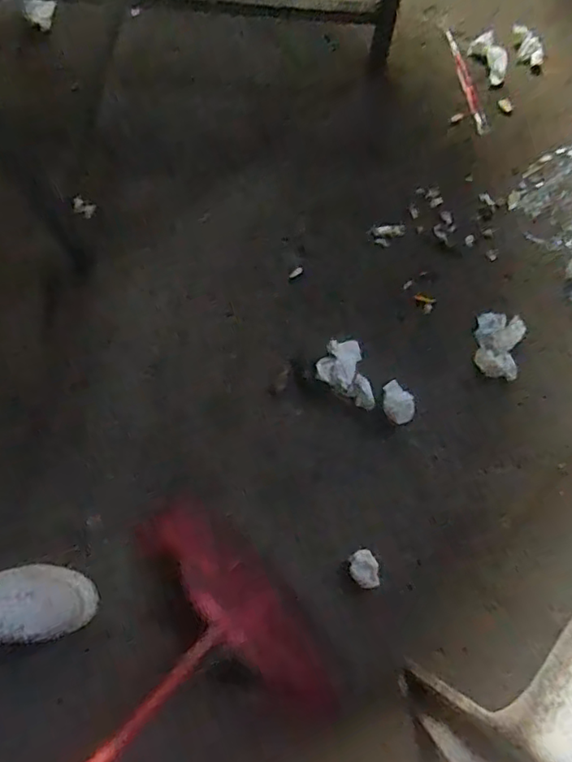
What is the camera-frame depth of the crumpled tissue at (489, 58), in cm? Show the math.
Opposite edges: (471, 41), (503, 83)
True span across the view ≈ 9.5 cm
Span in pixels = √((503 - 471)² + (83 - 41)²) = 53 px
Focal length ≈ 590 px
Depth = focal length · true span / span in pixels = 590 · 9.5 / 53 = 105.8 cm
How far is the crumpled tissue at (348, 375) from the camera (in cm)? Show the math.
Opposite edges: (347, 339), (367, 410)
True span across the view ≈ 11.7 cm
Span in pixels = √((367 - 347)² + (410 - 339)²) = 74 px
Depth = focal length · true span / span in pixels = 590 · 11.7 / 74 = 93.3 cm
